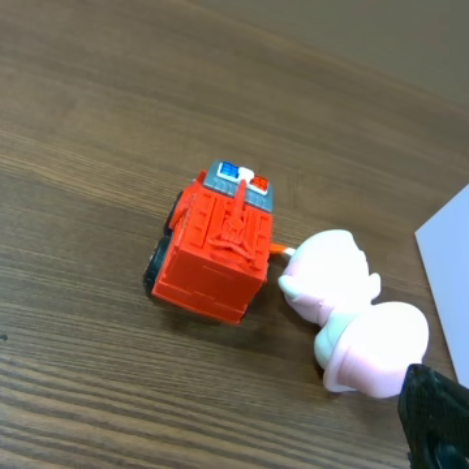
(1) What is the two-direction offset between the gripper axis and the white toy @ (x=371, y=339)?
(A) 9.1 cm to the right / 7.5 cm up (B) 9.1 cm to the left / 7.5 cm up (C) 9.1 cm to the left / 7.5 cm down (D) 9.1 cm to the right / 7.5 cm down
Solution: D
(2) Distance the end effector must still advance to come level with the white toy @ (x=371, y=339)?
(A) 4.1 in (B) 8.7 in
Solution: A
